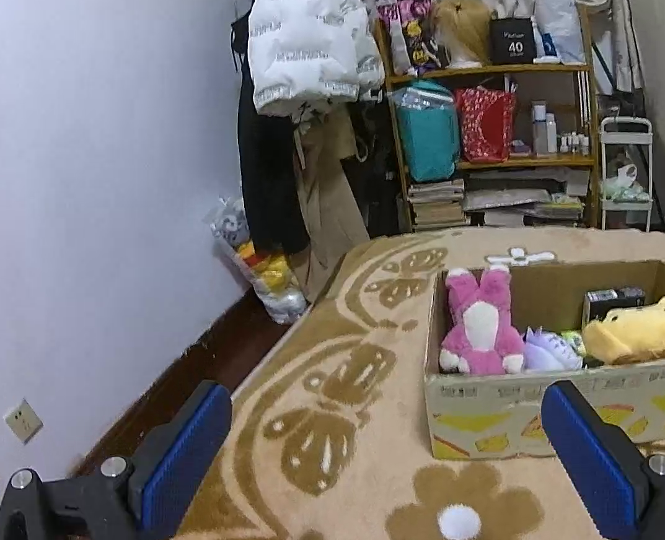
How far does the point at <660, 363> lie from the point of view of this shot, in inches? 7.1 in
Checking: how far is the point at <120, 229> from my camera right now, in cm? 96.8 cm
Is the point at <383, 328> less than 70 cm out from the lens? Yes
